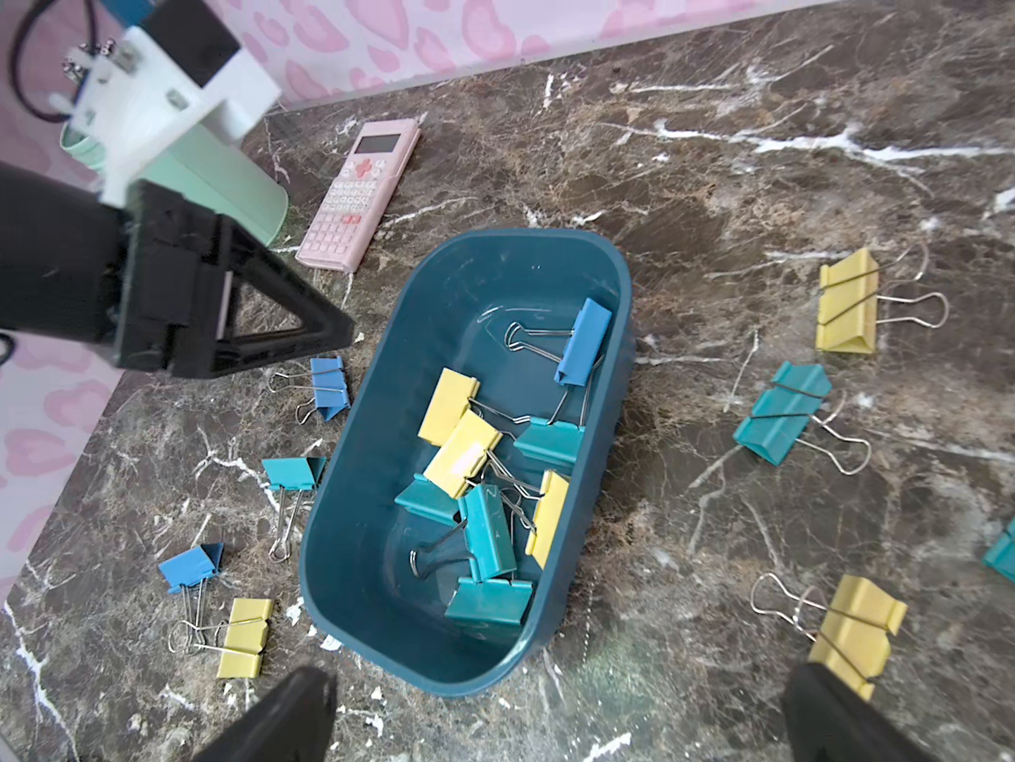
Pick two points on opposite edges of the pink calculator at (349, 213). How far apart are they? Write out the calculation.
Actual size: about 16.6 cm
Opposite edges: (322, 268), (396, 120)
Size in the image = sqrt((396 - 322)^2 + (268 - 120)^2) = 165 px
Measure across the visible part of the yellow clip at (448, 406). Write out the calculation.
Actual size: about 5.0 cm
Opposite edges: (433, 444), (462, 375)
Size in the image = sqrt((462 - 433)^2 + (444 - 375)^2) = 75 px
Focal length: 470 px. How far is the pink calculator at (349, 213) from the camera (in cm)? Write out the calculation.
Depth = focal length * actual size / size in the image = 470 * 16.6 / 165 = 47.3 cm
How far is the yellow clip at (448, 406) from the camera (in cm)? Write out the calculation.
Depth = focal length * actual size / size in the image = 470 * 5.0 / 75 = 31.3 cm
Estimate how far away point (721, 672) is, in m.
0.239
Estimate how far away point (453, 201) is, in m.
0.438
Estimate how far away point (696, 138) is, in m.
0.353
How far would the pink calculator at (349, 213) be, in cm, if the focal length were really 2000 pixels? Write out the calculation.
Depth = focal length * actual size / size in the image = 2000 * 16.6 / 165 = 201.2 cm
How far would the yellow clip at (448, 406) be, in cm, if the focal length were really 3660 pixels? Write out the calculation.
Depth = focal length * actual size / size in the image = 3660 * 5.0 / 75 = 244.0 cm
